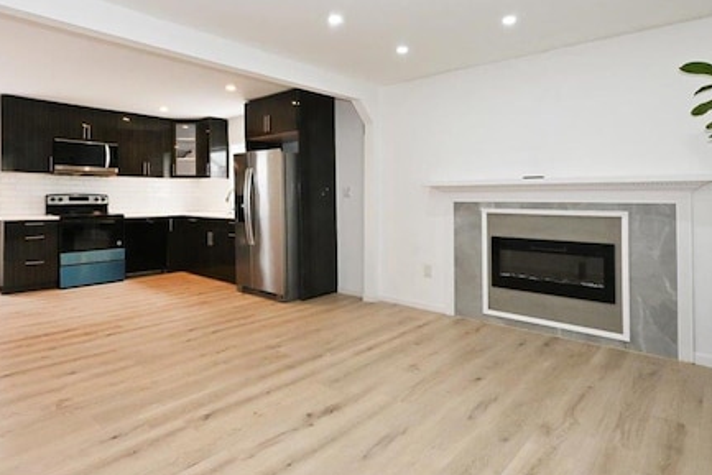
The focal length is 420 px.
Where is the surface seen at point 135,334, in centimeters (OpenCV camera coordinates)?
(-196, 84, 371)

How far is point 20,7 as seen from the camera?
2.22 m

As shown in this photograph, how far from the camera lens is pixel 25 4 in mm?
2237

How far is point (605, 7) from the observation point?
9.44ft

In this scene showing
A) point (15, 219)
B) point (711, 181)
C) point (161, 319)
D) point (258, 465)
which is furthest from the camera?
point (15, 219)

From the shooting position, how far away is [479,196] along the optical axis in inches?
166

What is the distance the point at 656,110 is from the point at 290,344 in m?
3.41

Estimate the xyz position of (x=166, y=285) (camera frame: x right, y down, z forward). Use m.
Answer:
(-2.66, 0.65, 5.83)

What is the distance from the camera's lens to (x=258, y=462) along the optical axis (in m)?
2.00

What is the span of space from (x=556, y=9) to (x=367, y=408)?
114 inches

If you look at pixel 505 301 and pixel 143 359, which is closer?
pixel 143 359

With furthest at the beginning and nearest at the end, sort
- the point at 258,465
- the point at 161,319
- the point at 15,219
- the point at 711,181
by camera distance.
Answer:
the point at 15,219 > the point at 161,319 > the point at 711,181 > the point at 258,465

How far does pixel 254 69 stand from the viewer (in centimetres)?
350

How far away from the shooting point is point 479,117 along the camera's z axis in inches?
165

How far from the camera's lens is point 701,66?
2565mm

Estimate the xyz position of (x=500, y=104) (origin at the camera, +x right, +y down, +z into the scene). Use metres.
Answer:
(1.36, -1.29, 4.05)

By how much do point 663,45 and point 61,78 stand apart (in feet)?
18.3

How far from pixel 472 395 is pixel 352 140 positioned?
11.0 feet

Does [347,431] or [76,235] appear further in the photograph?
[76,235]

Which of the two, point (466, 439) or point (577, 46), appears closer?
point (466, 439)

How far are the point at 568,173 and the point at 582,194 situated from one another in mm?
223

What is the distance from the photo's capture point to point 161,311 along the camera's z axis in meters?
4.47

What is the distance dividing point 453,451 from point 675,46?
130 inches
